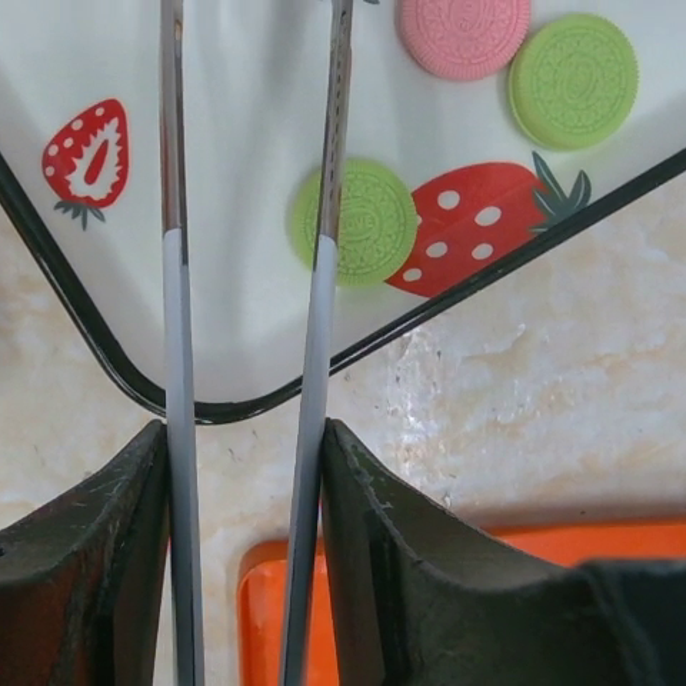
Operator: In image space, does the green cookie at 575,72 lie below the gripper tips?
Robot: no
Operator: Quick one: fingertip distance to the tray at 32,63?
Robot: approx. 157 millimetres
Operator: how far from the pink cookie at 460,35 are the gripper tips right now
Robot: approx. 160 millimetres
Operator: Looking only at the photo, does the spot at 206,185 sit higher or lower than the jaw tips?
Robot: higher
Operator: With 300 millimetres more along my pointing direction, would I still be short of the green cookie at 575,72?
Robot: no
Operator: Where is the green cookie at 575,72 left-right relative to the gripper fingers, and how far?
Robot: right: 110 millimetres
